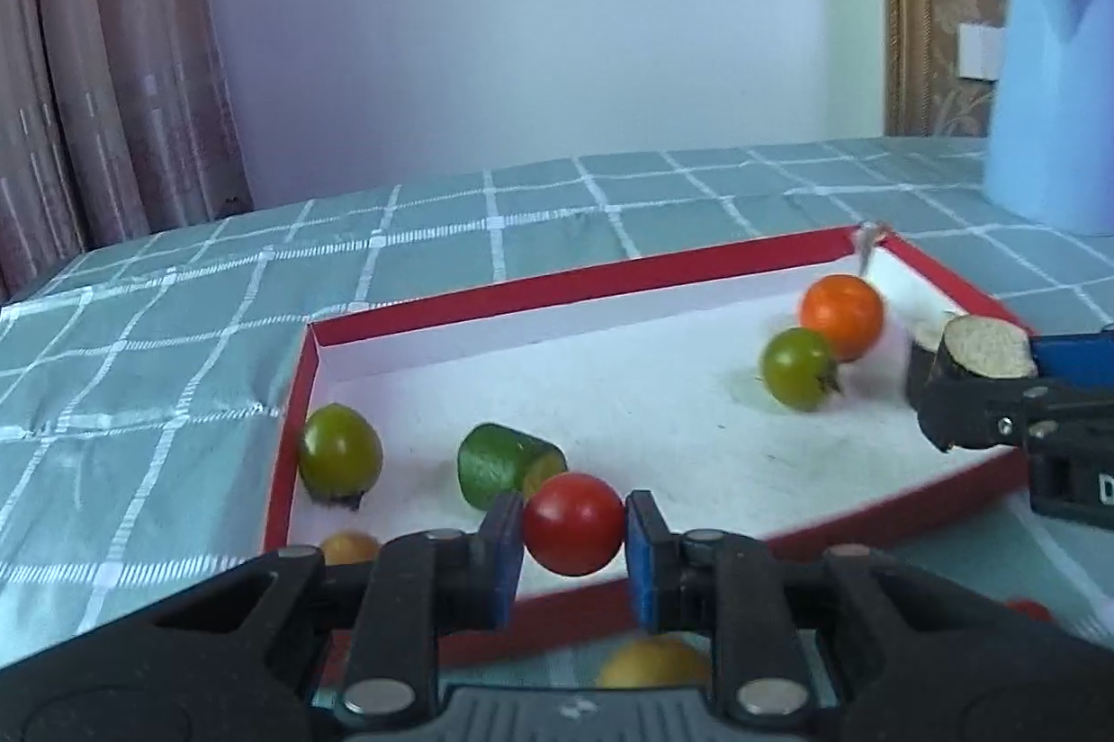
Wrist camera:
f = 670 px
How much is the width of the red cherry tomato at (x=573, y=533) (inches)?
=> My estimate is 0.9 inches.
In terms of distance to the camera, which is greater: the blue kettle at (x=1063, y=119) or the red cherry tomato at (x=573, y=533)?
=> My answer is the blue kettle.
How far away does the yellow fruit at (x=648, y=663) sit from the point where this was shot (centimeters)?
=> Roughly 15.9 centimeters.
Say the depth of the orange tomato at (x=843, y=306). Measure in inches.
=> It's about 11.9 inches away.
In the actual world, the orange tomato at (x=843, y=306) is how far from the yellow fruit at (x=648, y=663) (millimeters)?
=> Roughly 206 millimeters.
